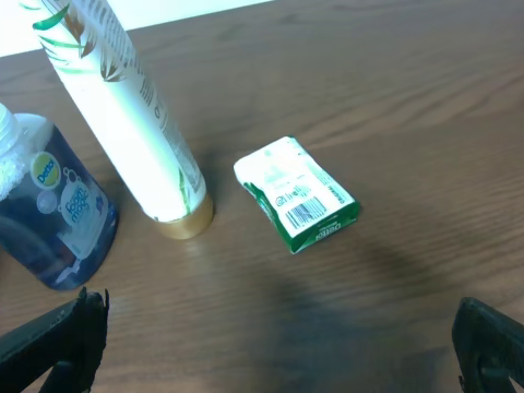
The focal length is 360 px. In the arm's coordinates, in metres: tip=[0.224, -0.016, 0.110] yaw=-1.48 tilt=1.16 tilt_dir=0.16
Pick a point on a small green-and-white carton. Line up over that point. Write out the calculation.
Small green-and-white carton: pixel (296, 195)
Going straight down, the gripper lands: below the image
Error right in the image ≈ -0.003 m
Error up in the image ≈ 0.124 m
Image right, in the arm's axes = (cos(yaw), sin(yaw)) = (cos(-1.48), sin(-1.48)) = (0.091, -0.996)
Image up, in the arm's axes = (-sin(yaw), cos(yaw)) = (0.996, 0.091)
Move = error right · image right + error up · image up = -0.003 · (0.091, -0.996) + 0.124 · (0.996, 0.091) = (0.123, 0.014) m
New position = tip + move = (0.224, -0.016) + (0.123, 0.014) = (0.347, -0.002) m
Distance to move = √(0.123² + 0.014²) = 0.124 m
Lined up already (within 0.02 m)? 0.124 ≥ 0.02, so no
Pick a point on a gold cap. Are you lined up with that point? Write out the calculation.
Gold cap: pixel (188, 222)
Going straight down, the gripper lands: below the image
Error right in the image ≈ -0.083 m
Error up in the image ≈ 0.117 m
Image right, in the arm's axes = (cos(yaw), sin(yaw)) = (cos(-1.48), sin(-1.48)) = (0.091, -0.996)
Image up, in the arm's axes = (-sin(yaw), cos(yaw)) = (0.996, 0.091)
Move = error right · image right + error up · image up = -0.083 · (0.091, -0.996) + 0.117 · (0.996, 0.091) = (0.109, 0.093) m
New position = tip + move = (0.224, -0.016) + (0.109, 0.093) = (0.333, 0.077) m
Distance to move = √(0.109² + 0.093²) = 0.143 m
Lined up (within 0.02 m)? 0.143 ≥ 0.02, so no
